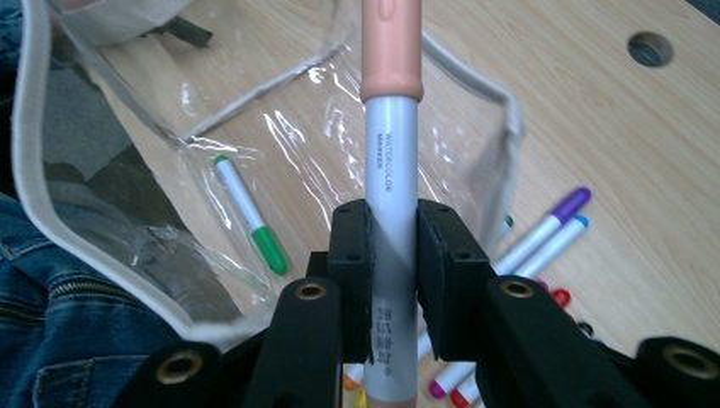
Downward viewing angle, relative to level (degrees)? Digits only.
72
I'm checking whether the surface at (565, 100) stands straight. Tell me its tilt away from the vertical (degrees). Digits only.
90
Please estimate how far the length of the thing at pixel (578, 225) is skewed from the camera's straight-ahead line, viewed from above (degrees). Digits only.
54
